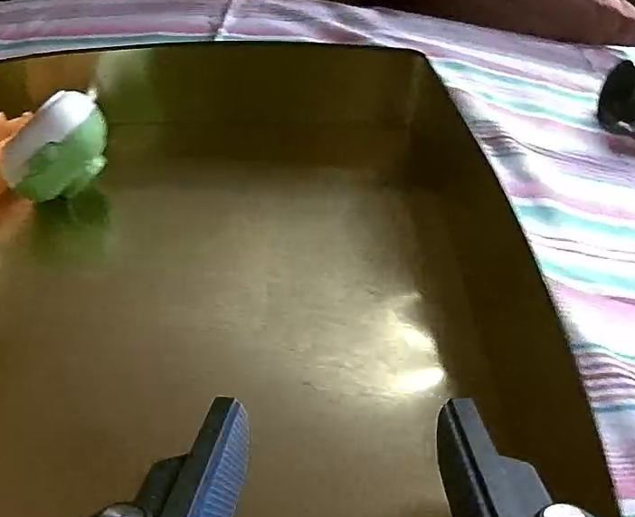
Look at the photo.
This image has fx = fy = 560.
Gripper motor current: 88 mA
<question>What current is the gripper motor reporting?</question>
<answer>88 mA</answer>
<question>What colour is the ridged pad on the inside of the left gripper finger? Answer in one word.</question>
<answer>Blue</answer>
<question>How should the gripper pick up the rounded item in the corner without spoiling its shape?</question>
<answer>Close the fingers slowly around its sides and stop squeezing as soon as it is held.</answer>
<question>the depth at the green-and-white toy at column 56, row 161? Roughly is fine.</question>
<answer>Estimated at 224 millimeters.</answer>
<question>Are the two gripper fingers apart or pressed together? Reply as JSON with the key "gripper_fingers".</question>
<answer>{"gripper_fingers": "apart"}</answer>
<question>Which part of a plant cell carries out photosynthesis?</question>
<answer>The chloroplast</answer>
